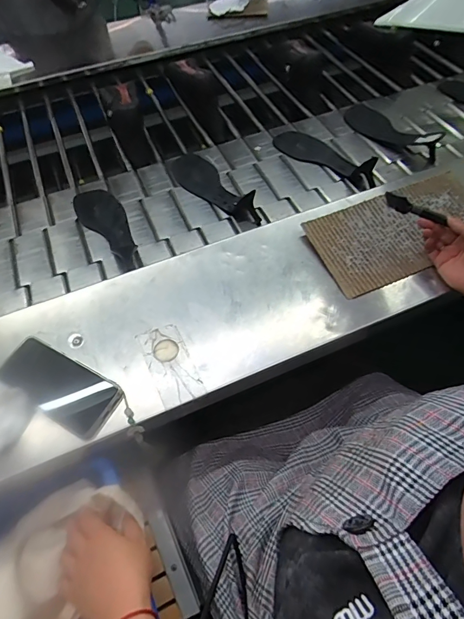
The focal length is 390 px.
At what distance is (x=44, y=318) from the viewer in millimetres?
613

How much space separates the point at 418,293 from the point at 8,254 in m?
0.735

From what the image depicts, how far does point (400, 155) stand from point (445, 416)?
0.741m

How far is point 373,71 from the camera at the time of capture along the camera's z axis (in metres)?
1.038

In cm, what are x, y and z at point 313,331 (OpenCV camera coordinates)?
(12.1, 3.3, 58.7)

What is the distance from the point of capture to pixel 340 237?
674 mm

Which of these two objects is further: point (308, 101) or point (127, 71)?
point (127, 71)

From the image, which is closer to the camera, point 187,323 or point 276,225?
point 187,323

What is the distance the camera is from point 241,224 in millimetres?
772

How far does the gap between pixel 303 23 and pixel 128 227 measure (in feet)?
3.102

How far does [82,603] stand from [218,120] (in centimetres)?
93.3

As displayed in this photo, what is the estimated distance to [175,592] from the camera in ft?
1.789

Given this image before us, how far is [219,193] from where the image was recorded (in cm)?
80.8

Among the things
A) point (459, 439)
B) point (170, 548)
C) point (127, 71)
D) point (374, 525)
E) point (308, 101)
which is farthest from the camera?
point (127, 71)

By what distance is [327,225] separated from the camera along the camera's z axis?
0.684 meters

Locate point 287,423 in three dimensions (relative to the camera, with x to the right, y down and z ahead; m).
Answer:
(0.103, 0.213, 0.734)

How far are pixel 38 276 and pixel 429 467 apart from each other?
0.680 m

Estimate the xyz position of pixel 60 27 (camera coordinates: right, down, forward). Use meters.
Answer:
(-0.504, -0.830, 1.156)

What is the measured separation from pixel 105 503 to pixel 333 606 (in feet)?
1.118

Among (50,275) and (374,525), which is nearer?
(374,525)

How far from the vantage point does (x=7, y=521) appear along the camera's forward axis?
1.731 ft

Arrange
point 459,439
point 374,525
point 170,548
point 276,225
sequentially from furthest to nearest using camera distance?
point 276,225
point 170,548
point 459,439
point 374,525

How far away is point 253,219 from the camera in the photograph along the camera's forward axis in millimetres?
761
